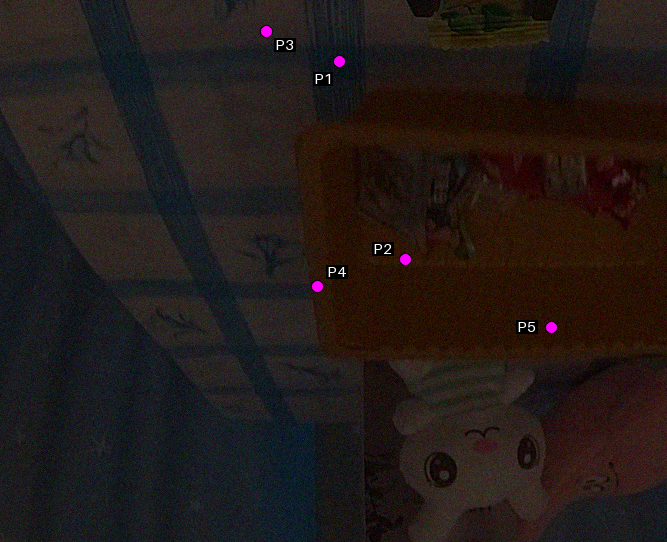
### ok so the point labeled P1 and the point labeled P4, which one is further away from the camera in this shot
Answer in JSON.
{"value": "point labeled P4"}

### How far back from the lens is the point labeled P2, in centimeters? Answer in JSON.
{"value_cm": 47.8}

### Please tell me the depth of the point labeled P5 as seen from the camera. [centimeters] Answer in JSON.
{"value_cm": 45.8}

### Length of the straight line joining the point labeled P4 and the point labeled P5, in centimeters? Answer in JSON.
{"value_cm": 17.8}

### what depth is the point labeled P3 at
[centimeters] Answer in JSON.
{"value_cm": 32.5}

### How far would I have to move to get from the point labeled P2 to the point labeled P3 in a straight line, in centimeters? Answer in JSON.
{"value_cm": 21.0}

